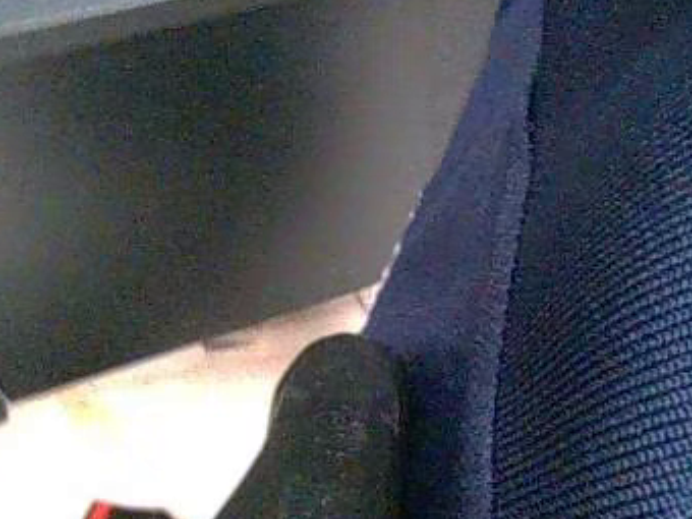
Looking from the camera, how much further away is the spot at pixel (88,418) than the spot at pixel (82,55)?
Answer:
About 468 millimeters.
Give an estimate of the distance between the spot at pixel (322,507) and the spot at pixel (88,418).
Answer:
About 859 millimeters.
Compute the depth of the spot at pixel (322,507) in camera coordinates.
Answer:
About 64 millimeters.
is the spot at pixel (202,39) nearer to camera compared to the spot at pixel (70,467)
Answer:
Yes.
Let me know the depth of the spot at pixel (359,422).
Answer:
About 73 millimeters.
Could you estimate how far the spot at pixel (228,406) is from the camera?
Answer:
About 872 millimeters.
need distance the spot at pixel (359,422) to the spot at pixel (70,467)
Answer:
About 840 millimeters.
